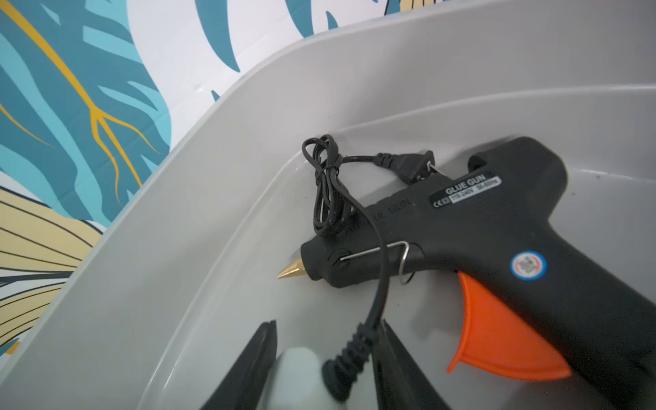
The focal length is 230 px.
how far from the storage box at <177, 213> are the gripper tips right now
13.6 centimeters.

Okay so which is closer to the fingers, the pale glue gun at <296, 370> or the black glue gun at <479, 226>?
The pale glue gun.

